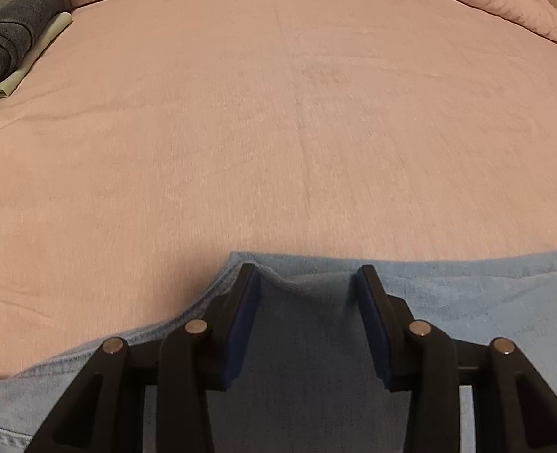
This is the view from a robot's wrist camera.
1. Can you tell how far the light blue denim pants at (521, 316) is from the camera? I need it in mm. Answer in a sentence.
In camera coordinates, the light blue denim pants at (521, 316) has a depth of 116 mm.
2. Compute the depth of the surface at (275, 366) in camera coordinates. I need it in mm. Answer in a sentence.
The depth of the surface at (275, 366) is 112 mm.
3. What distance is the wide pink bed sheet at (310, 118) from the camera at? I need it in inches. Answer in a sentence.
The camera is separated from the wide pink bed sheet at (310, 118) by 7.0 in.
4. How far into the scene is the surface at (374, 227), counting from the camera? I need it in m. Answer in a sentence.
From where the picture was taken, the surface at (374, 227) is about 0.145 m away.
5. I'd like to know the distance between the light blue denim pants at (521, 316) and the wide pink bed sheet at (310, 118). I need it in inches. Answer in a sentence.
The wide pink bed sheet at (310, 118) lies at a distance from the light blue denim pants at (521, 316) of about 7.2 in.
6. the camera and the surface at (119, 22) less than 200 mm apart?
no
